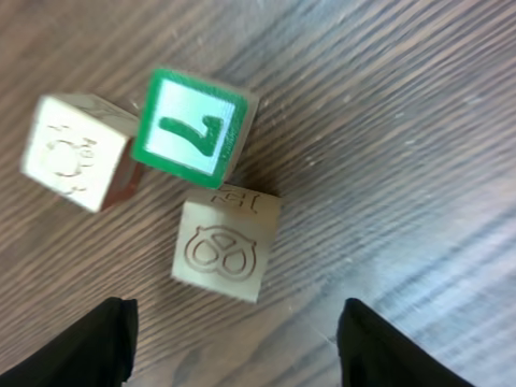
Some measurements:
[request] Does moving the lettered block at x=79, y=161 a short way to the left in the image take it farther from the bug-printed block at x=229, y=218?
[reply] yes
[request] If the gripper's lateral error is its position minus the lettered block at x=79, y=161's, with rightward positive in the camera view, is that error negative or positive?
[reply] positive
